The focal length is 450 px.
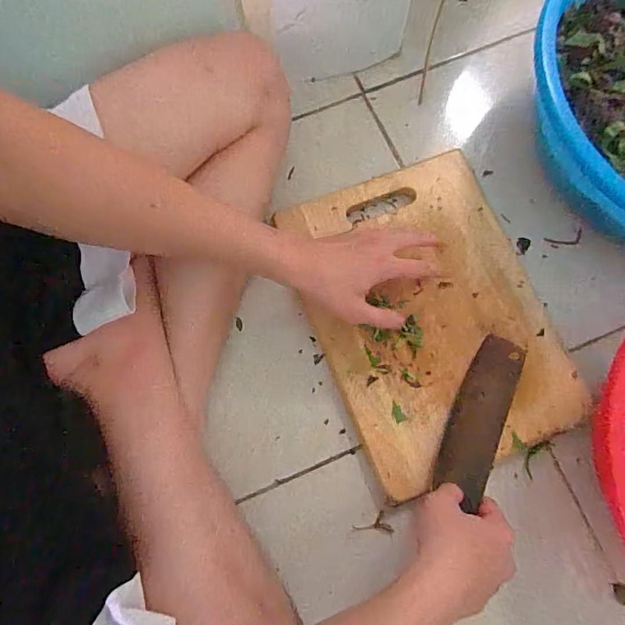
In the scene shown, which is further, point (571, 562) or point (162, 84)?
point (571, 562)

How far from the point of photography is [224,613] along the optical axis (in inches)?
13.42

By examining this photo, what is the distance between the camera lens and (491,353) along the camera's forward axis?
48.4 centimetres

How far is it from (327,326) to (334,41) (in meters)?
0.338

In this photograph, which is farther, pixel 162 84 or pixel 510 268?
pixel 510 268

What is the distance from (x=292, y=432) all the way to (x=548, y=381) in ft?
0.921

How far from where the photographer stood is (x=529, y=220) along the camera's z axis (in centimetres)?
55.1

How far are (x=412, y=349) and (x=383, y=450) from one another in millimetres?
111

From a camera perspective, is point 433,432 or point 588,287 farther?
point 588,287

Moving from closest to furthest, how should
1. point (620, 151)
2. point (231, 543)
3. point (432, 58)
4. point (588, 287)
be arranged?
1. point (231, 543)
2. point (620, 151)
3. point (588, 287)
4. point (432, 58)

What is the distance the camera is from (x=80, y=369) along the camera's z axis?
398 mm

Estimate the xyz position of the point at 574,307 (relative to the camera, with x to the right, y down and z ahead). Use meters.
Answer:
(0.328, -0.006, 0.566)

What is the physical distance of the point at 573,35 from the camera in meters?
0.503

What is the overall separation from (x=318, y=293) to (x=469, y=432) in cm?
21.6

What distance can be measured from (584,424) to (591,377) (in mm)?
58

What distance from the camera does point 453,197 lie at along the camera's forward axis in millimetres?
530

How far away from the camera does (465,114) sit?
661 millimetres

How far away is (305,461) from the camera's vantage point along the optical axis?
48.2 centimetres

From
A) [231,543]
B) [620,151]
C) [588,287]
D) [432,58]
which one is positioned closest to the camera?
[231,543]

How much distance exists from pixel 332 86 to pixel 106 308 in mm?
408

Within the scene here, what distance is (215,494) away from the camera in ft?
1.316

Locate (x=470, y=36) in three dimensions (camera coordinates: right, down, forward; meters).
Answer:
(0.212, -0.371, 0.608)

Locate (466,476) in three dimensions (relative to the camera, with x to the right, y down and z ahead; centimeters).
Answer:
(15.3, 16.3, 45.0)
